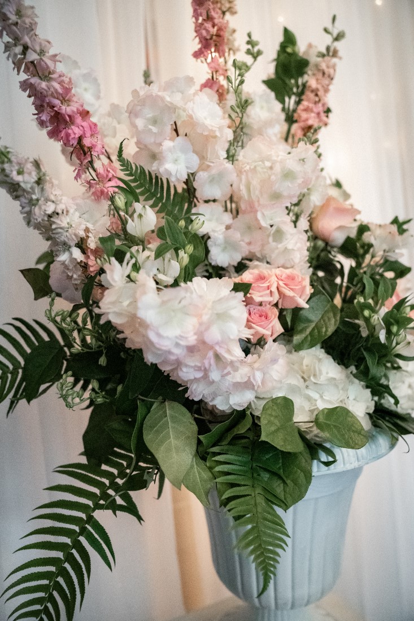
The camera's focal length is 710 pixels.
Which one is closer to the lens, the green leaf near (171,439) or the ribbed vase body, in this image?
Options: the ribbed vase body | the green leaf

the green leaf

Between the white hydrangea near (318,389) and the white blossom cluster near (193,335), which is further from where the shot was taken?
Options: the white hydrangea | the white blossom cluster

the white hydrangea

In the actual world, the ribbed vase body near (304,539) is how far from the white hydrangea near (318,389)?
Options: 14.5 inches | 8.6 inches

8.6 inches

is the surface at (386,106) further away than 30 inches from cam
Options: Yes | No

Yes

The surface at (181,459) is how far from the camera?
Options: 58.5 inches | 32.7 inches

32.7 inches

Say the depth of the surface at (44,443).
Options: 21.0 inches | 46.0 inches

46.0 inches

